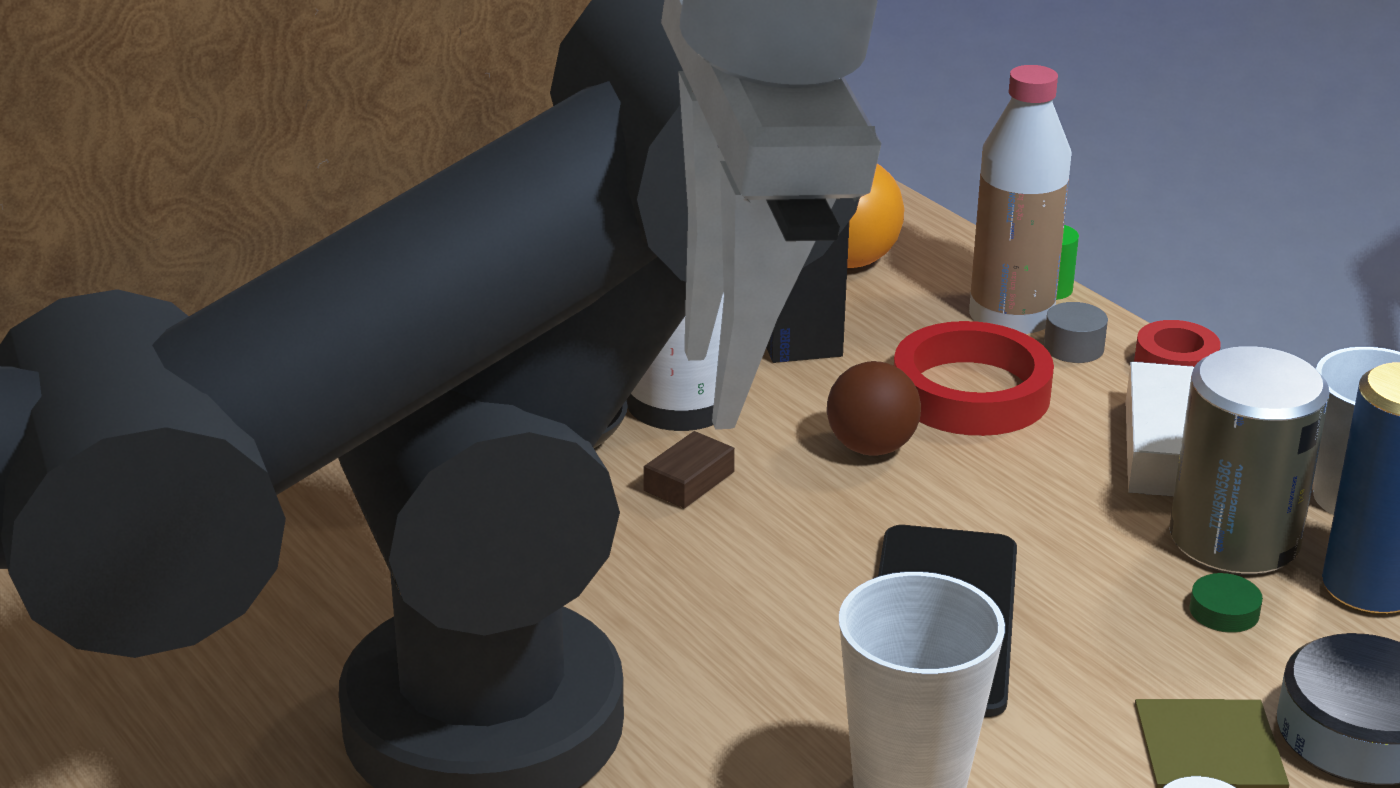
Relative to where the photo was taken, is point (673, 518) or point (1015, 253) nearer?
point (673, 518)

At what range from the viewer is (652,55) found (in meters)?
0.953

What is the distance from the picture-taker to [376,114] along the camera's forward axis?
1.562 metres

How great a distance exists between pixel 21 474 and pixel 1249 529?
0.671 meters

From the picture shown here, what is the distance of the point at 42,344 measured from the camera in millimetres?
914

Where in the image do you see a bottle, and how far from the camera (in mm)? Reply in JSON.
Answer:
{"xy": [1021, 207], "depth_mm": 1416}

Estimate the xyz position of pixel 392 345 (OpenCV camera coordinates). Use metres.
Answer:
(-0.127, -0.020, 0.915)

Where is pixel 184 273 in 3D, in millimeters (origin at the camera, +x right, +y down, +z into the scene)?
(-356, -83, 1526)

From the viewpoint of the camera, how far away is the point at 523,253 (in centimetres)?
92.9

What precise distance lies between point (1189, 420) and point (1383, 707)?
20.3cm

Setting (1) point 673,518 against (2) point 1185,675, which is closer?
(2) point 1185,675

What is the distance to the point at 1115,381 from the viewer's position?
55.71 inches

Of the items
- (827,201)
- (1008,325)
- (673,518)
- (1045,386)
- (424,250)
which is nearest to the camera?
(827,201)

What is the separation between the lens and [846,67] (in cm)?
68.8

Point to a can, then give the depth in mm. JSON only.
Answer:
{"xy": [1248, 459], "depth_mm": 1195}

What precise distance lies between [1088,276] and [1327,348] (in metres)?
0.321

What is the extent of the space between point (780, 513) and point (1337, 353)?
0.337 metres

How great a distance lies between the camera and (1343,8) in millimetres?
3650

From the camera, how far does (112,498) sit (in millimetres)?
859
